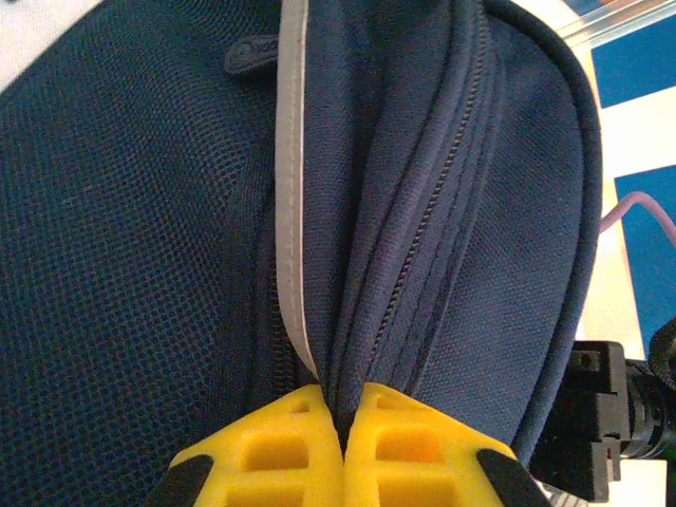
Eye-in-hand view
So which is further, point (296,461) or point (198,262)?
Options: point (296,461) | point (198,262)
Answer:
point (198,262)
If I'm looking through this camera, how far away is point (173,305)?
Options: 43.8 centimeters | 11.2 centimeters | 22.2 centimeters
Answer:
11.2 centimeters
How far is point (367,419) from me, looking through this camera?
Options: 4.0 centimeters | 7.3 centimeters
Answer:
7.3 centimeters
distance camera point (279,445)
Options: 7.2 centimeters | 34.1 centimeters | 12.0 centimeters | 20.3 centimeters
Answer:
7.2 centimeters
